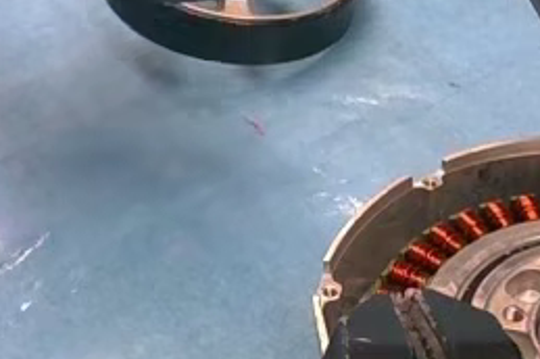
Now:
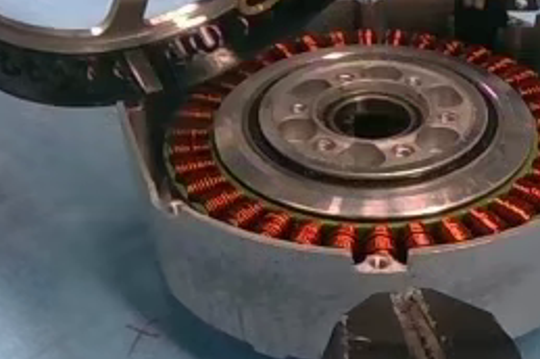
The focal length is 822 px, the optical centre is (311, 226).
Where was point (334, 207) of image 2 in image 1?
out of view
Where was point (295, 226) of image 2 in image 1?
out of view
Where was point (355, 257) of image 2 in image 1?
out of view
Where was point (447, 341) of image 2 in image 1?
on the gripper
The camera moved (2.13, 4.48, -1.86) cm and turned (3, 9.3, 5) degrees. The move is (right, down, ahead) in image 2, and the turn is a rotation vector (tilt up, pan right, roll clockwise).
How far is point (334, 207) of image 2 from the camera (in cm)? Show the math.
Match in image 1: out of view, so can't triangulate
Depth by eye ≈ 13.0 cm
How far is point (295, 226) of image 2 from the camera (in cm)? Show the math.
Match in image 1: out of view, so can't triangulate
Depth by eye ≈ 13.0 cm
